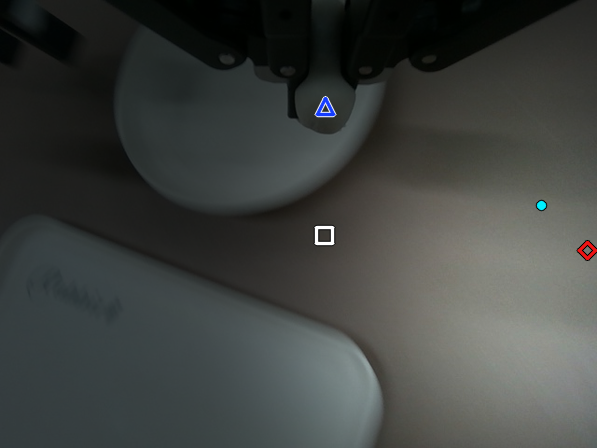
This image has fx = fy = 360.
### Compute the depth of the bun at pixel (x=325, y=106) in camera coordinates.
0.12 m

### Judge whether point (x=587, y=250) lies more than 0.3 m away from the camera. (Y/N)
N

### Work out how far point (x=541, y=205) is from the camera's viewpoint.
0.21 m

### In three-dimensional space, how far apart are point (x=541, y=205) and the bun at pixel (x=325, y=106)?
0.17 m

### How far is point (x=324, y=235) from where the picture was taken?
0.24 m

